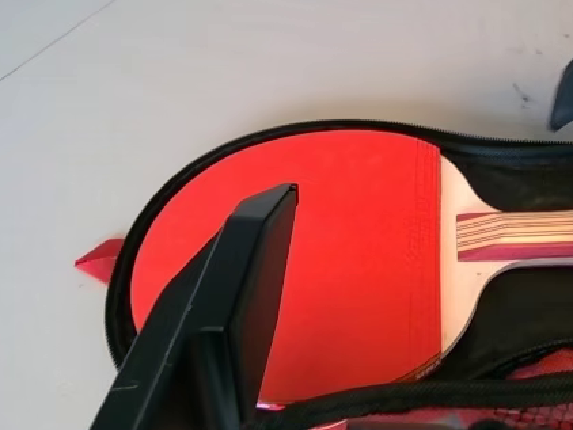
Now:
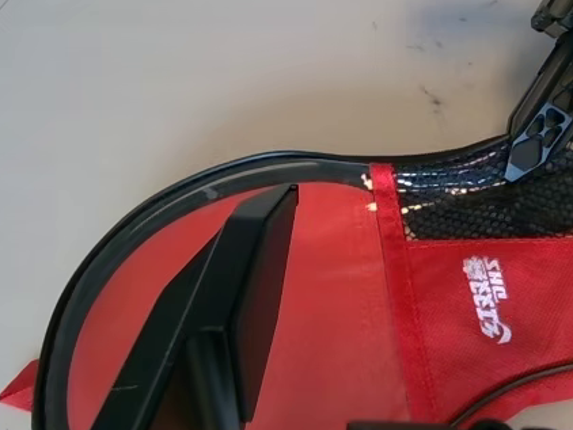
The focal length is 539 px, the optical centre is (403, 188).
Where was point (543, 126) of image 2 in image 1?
moved
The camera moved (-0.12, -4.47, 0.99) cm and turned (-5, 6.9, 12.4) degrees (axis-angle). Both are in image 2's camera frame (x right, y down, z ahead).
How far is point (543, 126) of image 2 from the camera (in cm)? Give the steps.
Match in image 1: it moved, so can't triangulate
Depth by eye ≈ 25.2 cm
